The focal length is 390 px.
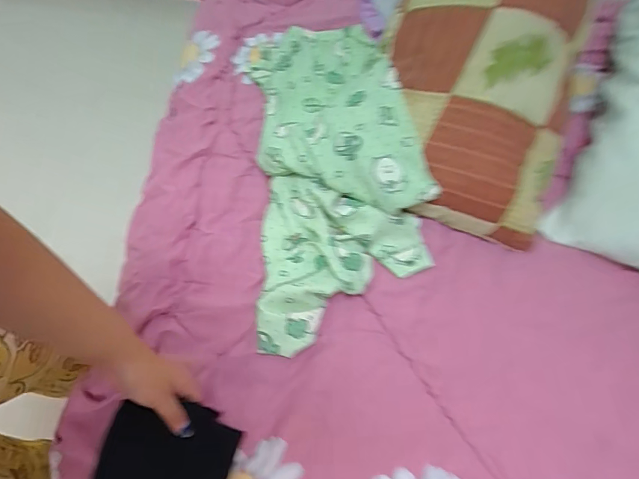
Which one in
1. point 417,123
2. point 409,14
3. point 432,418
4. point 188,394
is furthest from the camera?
point 409,14

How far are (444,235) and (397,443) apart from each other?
307 millimetres

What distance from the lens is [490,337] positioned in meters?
0.54

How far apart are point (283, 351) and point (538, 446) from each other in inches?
13.91

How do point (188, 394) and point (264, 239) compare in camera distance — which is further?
point (264, 239)

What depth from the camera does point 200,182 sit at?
62.3 centimetres

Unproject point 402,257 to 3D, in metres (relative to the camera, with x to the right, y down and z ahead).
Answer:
(0.127, 0.028, 0.592)

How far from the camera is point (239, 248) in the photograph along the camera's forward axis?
1.952 feet

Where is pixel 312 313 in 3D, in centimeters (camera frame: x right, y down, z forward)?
(-1.0, 10.3, 53.6)

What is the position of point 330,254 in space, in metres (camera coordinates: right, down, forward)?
(0.015, 0.021, 0.554)

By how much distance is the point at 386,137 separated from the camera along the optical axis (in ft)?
1.86

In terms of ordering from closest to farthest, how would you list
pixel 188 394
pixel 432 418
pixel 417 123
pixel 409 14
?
pixel 188 394 < pixel 432 418 < pixel 417 123 < pixel 409 14

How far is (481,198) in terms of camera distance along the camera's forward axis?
571mm

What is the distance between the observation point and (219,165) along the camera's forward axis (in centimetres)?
64.3

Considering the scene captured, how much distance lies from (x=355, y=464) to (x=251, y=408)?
0.494 ft

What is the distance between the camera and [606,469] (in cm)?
48.7

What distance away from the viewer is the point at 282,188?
623 millimetres

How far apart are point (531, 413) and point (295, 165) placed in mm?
475

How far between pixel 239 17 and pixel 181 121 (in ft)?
0.87

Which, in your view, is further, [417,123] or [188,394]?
[417,123]

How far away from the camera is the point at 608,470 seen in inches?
19.15

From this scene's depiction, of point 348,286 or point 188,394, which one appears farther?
point 348,286

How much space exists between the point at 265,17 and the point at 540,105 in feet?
1.89
